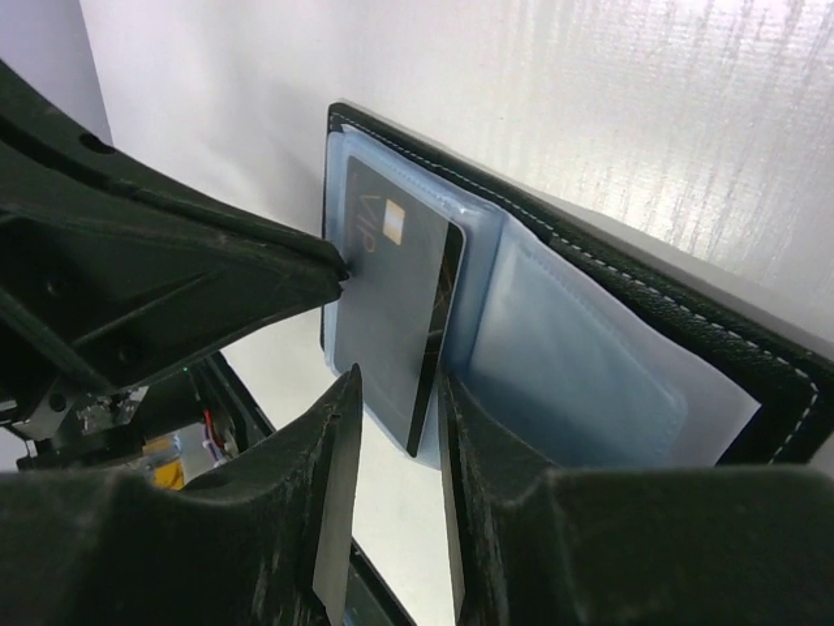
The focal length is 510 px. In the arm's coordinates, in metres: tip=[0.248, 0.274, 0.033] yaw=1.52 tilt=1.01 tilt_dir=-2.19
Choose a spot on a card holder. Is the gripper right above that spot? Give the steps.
Card holder: pixel (568, 344)
Where the gripper would land: (420, 375)
Offset right in the picture ≈ 0.048 m
Offset up in the picture ≈ 0.026 m
Picture right, in the arm's axes = (cos(yaw), sin(yaw)) = (cos(1.52), sin(1.52)) = (0.051, 0.999)
Picture up, in the arm's axes = (-sin(yaw), cos(yaw)) = (-0.999, 0.051)
Move = offset right · picture right + offset up · picture up = 0.048 · (0.051, 0.999) + 0.026 · (-0.999, 0.051) = (-0.024, 0.049) m
Goal = tip + move = (0.248, 0.274) + (-0.024, 0.049) = (0.224, 0.323) m
Length of the move = √((-0.024)² + 0.049²) = 0.055 m
Lined up (within 0.02 m)? 0.055 ≥ 0.02, so no
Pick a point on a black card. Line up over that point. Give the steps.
Black card: pixel (404, 248)
Where the gripper would land: (420, 375)
Offset right in the picture ≈ -0.006 m
Offset up in the picture ≈ 0.038 m
Picture right, in the arm's axes = (cos(yaw), sin(yaw)) = (cos(1.52), sin(1.52)) = (0.051, 0.999)
Picture up, in the arm's axes = (-sin(yaw), cos(yaw)) = (-0.999, 0.051)
Move = offset right · picture right + offset up · picture up = -0.006 · (0.051, 0.999) + 0.038 · (-0.999, 0.051) = (-0.038, -0.004) m
Goal = tip + move = (0.248, 0.274) + (-0.038, -0.004) = (0.210, 0.270) m
Length of the move = √((-0.038)² + (-0.004)²) = 0.038 m
Lined up before the move (within 0.02 m)? 0.038 ≥ 0.02, so no
